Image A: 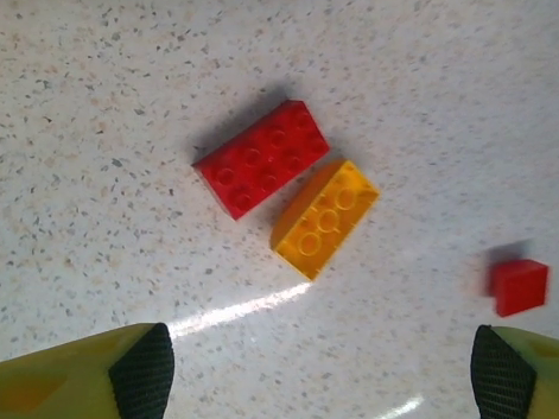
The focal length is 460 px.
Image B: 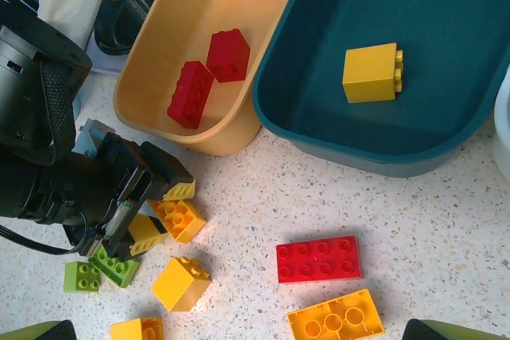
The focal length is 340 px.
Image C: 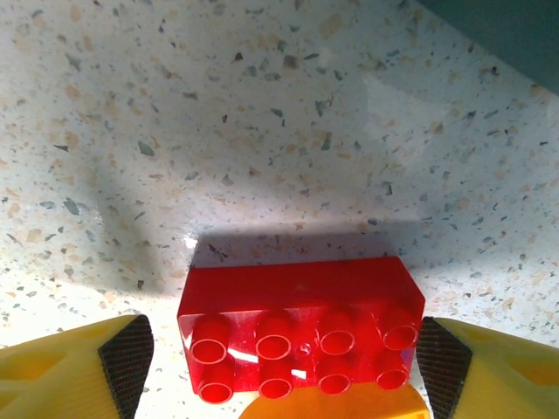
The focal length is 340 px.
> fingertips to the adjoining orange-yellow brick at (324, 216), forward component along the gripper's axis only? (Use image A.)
Something like 5.9 inches.
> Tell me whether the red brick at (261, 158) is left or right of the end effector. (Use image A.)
For the red brick at (261, 158), it's left.
